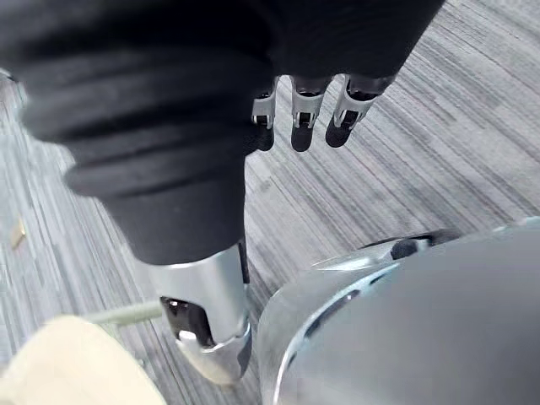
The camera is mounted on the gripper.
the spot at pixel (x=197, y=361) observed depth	7 cm
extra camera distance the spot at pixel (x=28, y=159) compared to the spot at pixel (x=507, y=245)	115 cm
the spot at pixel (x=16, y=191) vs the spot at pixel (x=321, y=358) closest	the spot at pixel (x=321, y=358)
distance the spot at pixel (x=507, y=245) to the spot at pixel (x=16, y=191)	175 cm
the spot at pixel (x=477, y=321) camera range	9 cm
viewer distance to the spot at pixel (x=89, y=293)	88 cm
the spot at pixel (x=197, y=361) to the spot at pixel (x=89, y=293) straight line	103 cm
